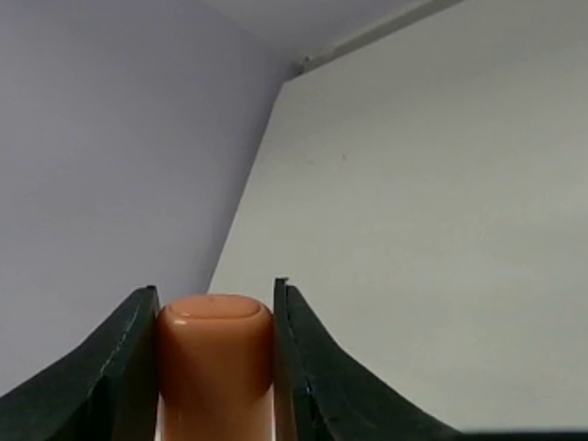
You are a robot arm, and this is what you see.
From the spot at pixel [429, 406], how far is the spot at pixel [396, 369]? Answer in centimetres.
4.3
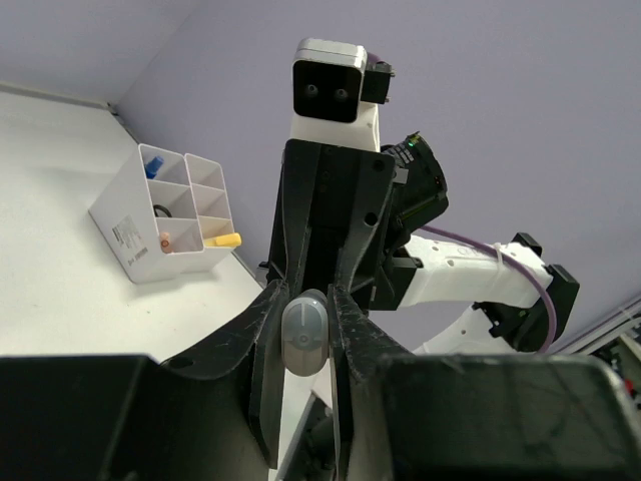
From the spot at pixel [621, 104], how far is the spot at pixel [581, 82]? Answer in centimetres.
7.9
